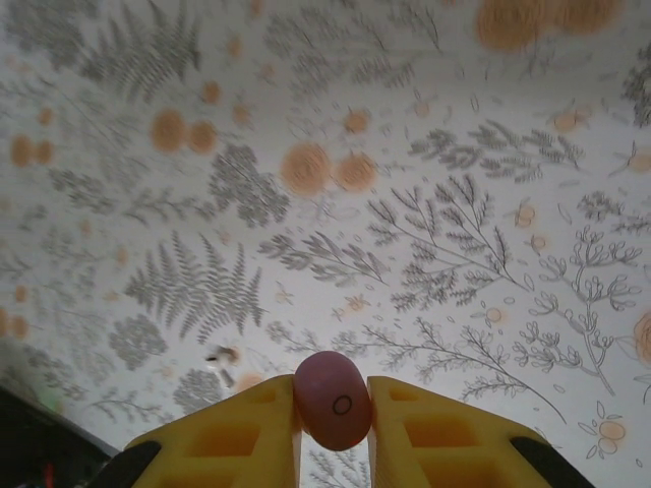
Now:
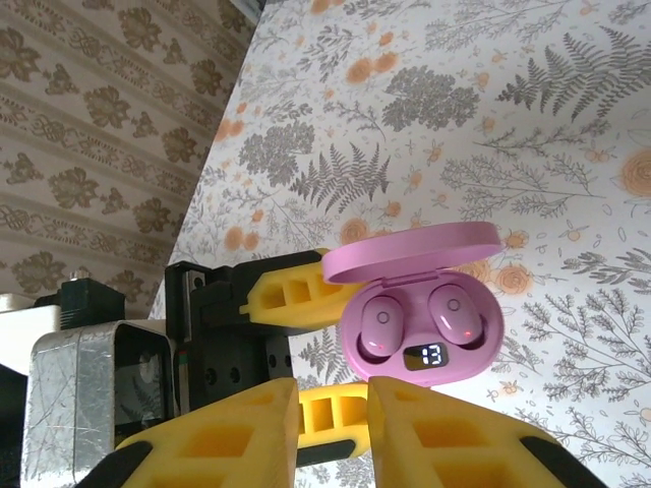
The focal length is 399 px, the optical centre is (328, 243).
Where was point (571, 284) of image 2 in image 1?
[418, 172]
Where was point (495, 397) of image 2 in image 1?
[341, 315]
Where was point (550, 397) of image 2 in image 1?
[397, 306]
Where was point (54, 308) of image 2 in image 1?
out of view
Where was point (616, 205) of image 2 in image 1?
[470, 65]
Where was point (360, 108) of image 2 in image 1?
out of view
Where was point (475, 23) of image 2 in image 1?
out of view
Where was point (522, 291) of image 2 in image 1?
[365, 186]
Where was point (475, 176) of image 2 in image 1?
[305, 36]
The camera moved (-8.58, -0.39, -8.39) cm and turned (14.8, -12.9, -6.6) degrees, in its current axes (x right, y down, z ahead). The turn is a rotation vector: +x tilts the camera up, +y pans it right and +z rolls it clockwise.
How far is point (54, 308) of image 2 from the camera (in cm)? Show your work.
Same point in image 1: out of view, so can't triangulate
Depth ≈ 11.7 cm
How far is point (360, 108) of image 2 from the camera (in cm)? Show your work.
Same point in image 1: out of view, so can't triangulate
Depth ≈ 53.4 cm
